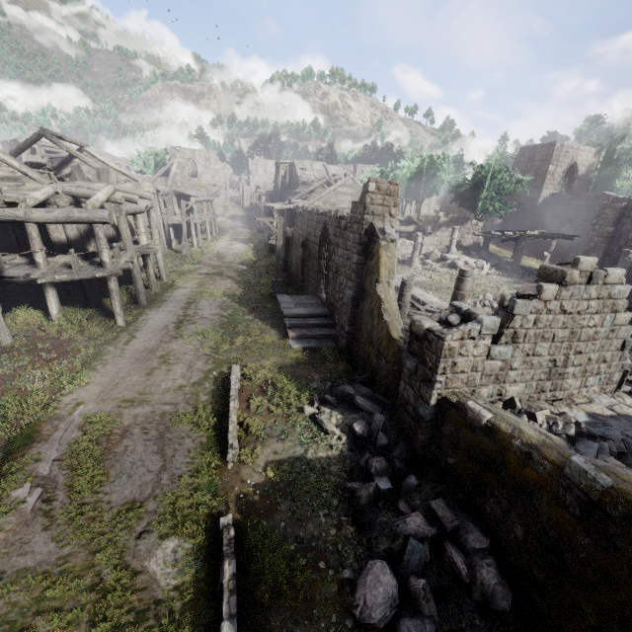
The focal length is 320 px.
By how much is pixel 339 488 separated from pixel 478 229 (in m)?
29.1

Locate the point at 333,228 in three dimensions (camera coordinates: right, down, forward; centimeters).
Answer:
(83, -419, 1514)

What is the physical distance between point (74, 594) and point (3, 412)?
229 inches

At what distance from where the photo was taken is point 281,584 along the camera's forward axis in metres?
5.97

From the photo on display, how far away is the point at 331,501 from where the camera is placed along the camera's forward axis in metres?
7.45

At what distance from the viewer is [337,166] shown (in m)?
49.6

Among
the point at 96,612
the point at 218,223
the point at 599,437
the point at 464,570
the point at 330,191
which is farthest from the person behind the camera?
the point at 218,223

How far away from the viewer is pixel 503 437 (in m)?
6.07

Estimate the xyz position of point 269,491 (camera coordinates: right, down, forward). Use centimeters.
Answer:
(-112, 418, 754)

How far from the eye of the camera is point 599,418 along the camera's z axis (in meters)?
8.90

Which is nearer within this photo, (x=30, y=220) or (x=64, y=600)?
(x=64, y=600)

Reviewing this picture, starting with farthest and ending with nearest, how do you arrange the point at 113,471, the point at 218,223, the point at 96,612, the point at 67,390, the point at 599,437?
the point at 218,223 > the point at 67,390 > the point at 599,437 > the point at 113,471 > the point at 96,612

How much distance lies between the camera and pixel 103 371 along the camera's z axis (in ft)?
35.2

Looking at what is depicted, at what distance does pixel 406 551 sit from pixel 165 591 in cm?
443

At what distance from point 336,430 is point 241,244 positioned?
31.9m

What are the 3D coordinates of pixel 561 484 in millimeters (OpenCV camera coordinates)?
(3962, 2718, 5102)

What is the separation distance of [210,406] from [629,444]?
1116 centimetres

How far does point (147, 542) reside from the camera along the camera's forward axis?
6.12 m

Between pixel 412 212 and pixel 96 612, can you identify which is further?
pixel 412 212

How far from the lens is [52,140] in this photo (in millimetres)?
20641

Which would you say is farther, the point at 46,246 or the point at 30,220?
the point at 46,246

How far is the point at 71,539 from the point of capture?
604cm

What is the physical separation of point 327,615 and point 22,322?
625 inches
